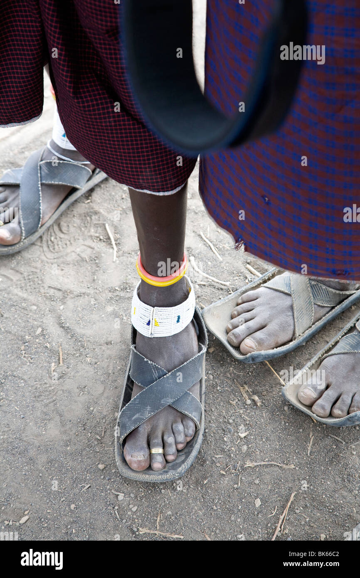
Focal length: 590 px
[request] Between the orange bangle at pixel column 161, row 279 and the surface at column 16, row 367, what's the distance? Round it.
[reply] 0.28 meters
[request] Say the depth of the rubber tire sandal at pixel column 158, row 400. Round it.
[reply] 0.78 meters
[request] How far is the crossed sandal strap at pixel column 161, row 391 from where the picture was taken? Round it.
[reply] 0.78 meters
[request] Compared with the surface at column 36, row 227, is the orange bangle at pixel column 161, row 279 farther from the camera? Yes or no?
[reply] No
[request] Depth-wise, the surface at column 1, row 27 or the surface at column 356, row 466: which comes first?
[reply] The surface at column 1, row 27
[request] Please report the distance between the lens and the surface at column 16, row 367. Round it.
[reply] 0.87 meters
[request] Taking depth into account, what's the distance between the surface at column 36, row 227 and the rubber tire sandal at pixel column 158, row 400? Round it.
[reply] 0.41 meters
